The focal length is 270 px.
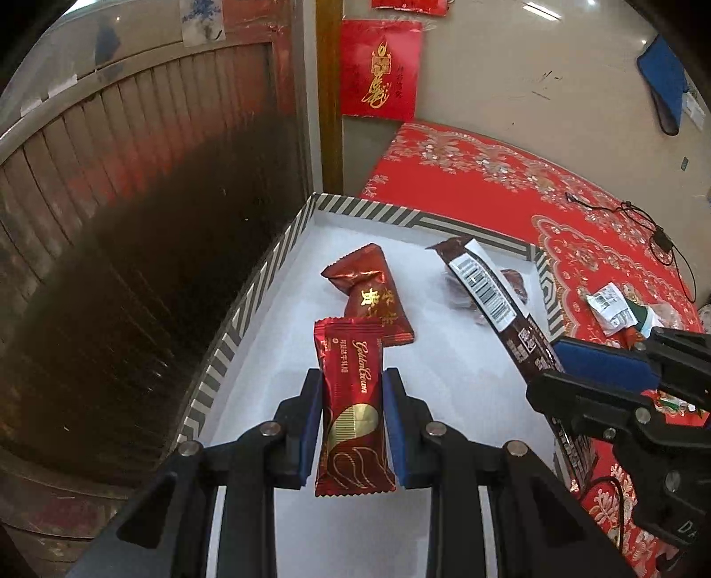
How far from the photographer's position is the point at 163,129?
0.641 feet

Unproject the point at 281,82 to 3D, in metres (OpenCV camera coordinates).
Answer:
(-0.127, -0.411, 0.363)

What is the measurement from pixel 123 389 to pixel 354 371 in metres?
0.29

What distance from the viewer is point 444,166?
14.10 inches

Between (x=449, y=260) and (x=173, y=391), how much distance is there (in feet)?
1.30

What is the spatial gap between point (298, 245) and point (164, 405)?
301mm

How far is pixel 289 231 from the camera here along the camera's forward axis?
203 mm

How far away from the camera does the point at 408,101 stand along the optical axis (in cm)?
46.1

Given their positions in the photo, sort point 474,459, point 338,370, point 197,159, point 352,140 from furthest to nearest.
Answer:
point 352,140 → point 197,159 → point 338,370 → point 474,459

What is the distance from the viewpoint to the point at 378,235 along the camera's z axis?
0.814ft

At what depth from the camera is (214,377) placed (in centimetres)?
14.1

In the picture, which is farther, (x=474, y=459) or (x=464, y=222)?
(x=464, y=222)

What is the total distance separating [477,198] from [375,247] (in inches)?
8.29

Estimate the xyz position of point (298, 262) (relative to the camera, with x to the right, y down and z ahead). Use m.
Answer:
(-0.045, -0.038, 0.228)

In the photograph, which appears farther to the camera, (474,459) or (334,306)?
(334,306)

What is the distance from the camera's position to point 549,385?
0.08 m

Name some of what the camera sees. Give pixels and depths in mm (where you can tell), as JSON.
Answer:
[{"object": "shallow white box", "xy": [249, 307], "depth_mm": 170}, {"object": "black cable", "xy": [640, 222]}, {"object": "red gold-lettered packet", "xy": [369, 294], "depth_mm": 178}, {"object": "wooden slatted wall", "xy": [133, 178], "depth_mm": 187}, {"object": "red Golden Crown bar", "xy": [351, 400], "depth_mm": 113}]

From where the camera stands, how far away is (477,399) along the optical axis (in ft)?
0.54
